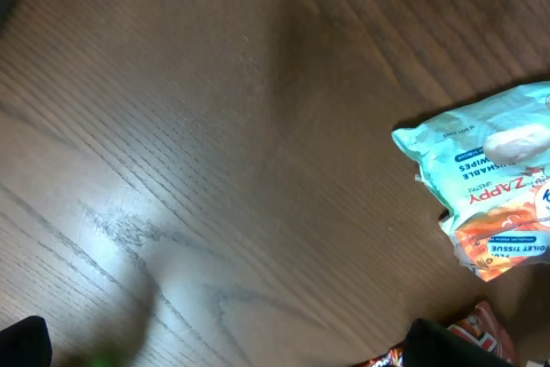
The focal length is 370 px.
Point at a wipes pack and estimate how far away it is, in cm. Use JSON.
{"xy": [495, 146], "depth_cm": 24.3}
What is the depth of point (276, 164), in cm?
28.3
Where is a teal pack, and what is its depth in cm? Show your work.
Location: (472, 184)
Opposite edges: (486, 98), (522, 191)
Size in the image = √((522 − 486)² + (191 − 98)²) = 100 px
Physical size ≈ 6.8 cm
Depth = focal length × physical size ÷ size in the image = 370 × 6.8 ÷ 100 = 25.2 cm
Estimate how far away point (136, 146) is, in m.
0.28
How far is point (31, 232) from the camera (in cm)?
30.4
